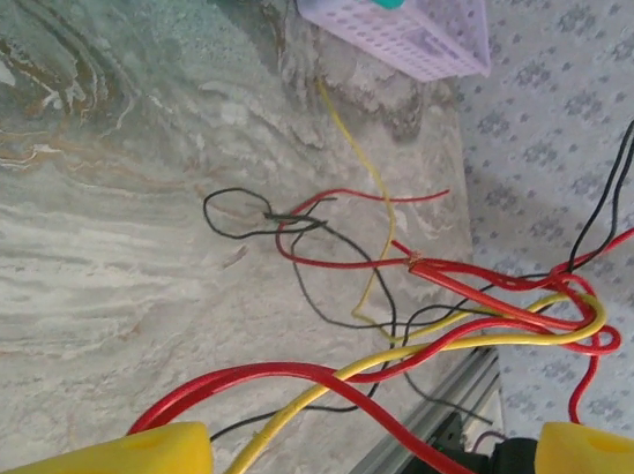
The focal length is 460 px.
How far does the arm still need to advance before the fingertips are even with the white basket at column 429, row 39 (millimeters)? About 368 mm
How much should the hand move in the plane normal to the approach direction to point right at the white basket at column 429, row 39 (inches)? Right by 1.9 in, up by 3.5 in
